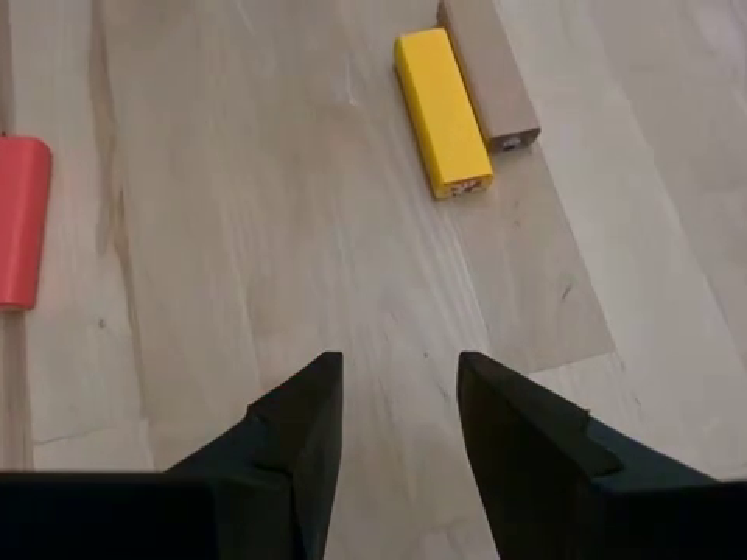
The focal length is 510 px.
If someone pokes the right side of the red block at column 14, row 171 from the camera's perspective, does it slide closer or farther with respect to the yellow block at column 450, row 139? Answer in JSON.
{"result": "farther"}
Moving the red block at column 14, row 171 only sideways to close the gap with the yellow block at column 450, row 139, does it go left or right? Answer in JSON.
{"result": "right"}
